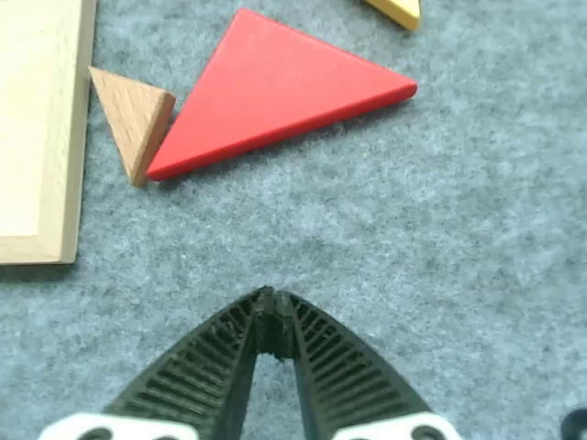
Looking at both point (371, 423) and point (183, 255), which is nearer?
point (371, 423)

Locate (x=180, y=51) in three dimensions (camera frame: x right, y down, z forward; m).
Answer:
(-0.046, -0.063, 0.155)

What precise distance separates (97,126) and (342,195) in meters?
0.094

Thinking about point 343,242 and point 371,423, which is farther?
point 343,242

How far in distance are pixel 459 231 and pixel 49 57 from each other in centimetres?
15.9

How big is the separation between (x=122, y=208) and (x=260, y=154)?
0.053m

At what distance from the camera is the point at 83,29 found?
0.152 metres

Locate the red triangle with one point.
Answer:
(275, 88)

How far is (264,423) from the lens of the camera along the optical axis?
131 millimetres

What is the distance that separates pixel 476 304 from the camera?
13.0 centimetres

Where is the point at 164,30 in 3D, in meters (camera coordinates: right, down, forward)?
(-0.053, -0.072, 0.157)

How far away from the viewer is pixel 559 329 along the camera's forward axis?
126 mm

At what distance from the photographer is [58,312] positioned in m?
0.144

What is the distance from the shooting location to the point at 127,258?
0.473 feet

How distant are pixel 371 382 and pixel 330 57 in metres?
0.102

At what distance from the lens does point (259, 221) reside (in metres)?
0.141

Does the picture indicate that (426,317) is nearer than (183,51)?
Yes

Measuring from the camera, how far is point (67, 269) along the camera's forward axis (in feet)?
0.478
